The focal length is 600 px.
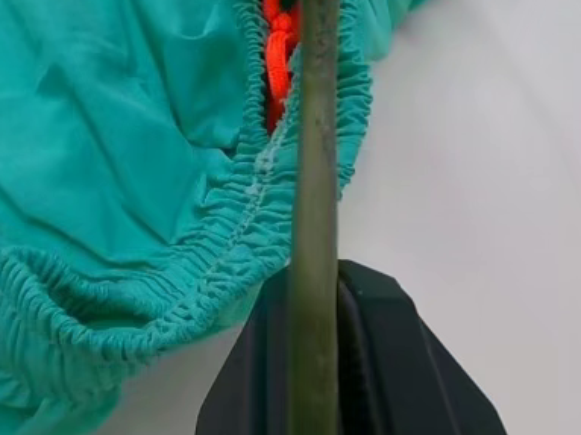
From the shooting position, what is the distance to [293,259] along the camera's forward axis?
0.075 meters

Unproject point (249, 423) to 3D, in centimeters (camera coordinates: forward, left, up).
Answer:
(6.4, 0.4, -2.2)

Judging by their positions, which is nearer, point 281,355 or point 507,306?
point 281,355

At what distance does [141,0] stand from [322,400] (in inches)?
5.37

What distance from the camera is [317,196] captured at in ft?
0.246

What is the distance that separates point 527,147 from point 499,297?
0.074m

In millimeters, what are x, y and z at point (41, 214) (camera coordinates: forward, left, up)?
(141, 60, 1)

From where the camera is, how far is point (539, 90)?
27.6 centimetres

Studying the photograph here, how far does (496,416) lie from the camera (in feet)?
0.221

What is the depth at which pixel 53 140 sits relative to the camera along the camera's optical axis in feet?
0.497

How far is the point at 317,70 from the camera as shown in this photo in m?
0.078

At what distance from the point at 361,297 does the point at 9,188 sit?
0.341 feet

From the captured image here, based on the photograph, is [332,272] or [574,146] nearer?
[332,272]

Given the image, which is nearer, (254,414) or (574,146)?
(254,414)

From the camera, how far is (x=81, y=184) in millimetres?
148

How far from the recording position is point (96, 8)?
16.7 cm

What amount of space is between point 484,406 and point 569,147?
23.3 cm
